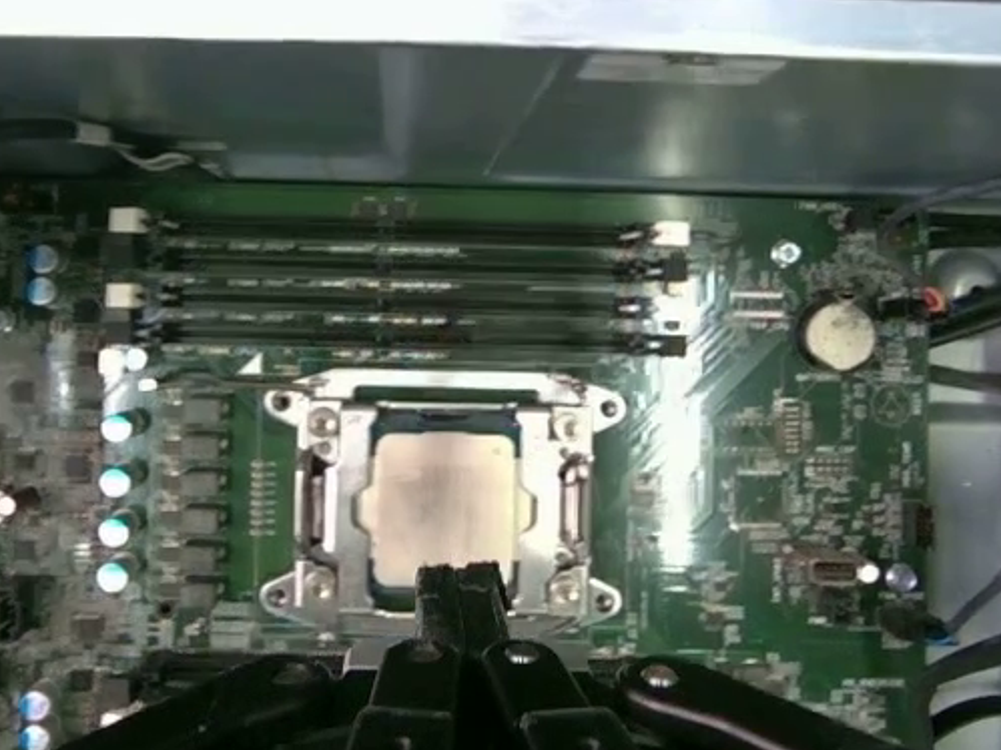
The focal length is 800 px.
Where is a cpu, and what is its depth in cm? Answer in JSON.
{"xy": [442, 500], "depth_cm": 22.3}
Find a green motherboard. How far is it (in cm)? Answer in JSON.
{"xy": [753, 500], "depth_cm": 23.3}
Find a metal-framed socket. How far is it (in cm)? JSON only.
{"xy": [313, 490], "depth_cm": 22.6}
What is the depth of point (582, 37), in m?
0.084
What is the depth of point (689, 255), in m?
0.235
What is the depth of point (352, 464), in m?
0.223
